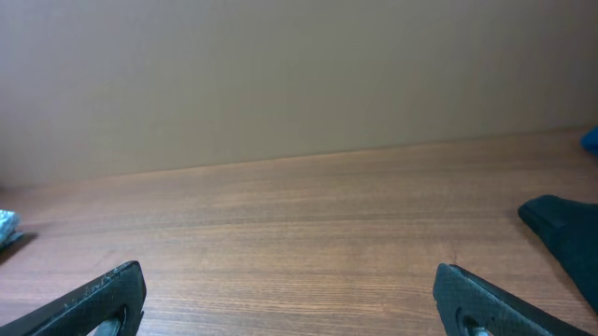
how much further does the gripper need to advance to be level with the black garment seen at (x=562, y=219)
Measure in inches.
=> 7.4 inches from the fingertips.
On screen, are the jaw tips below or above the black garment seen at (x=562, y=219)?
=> The jaw tips appear below the black garment seen at (x=562, y=219) in the camera image.
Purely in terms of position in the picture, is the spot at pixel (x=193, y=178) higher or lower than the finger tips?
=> In the picture, the spot at pixel (x=193, y=178) appears higher than the finger tips.
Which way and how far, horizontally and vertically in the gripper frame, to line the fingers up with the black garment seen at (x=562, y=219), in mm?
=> Go 271 millimeters right and 106 millimeters down.
